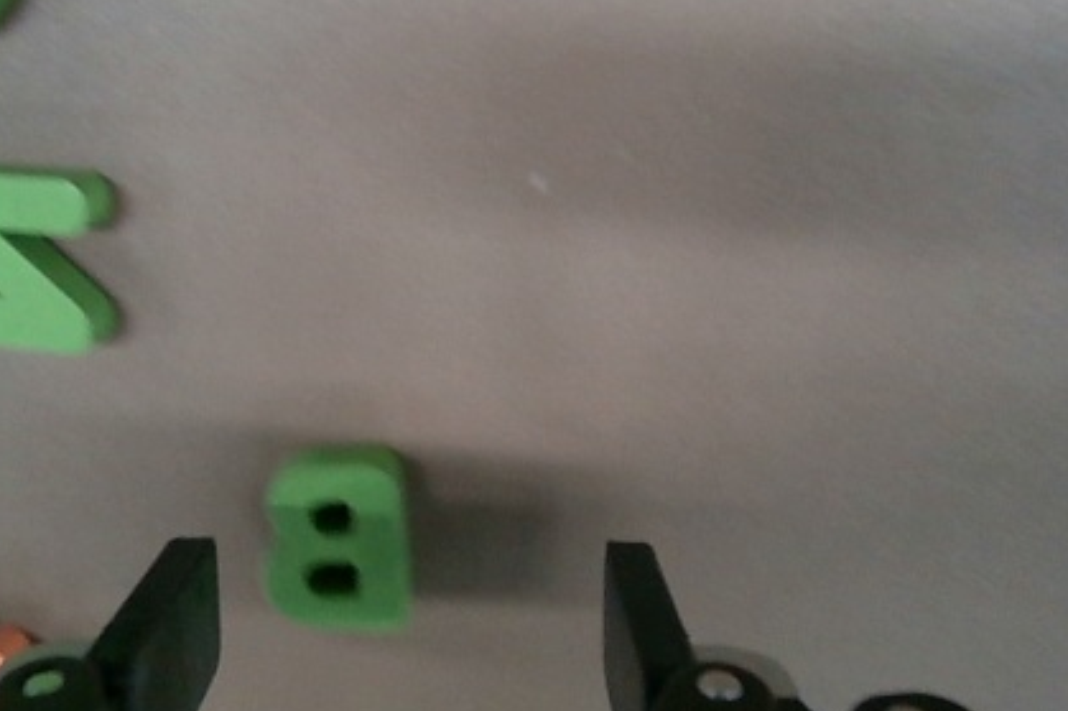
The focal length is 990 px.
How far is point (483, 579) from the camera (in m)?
0.178
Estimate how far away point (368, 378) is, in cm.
17.0
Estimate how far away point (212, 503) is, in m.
0.179
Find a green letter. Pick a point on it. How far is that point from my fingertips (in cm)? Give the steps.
Where the fingertips would meet: at (407, 621), depth ≈ 16.4 cm
Green letter: at (34, 301), depth ≈ 16.3 cm
Ahead = object depth - fingertip depth = 16.3 - 16.4 = -0.1 cm
Right of the fingertips ≈ -6.2 cm
Down from the fingertips ≈ -5.3 cm
Total distance = √(ahead² + right² + down²) = √((-0.1)² + (-6.2)² + (-5.3)²) = 8.2 cm
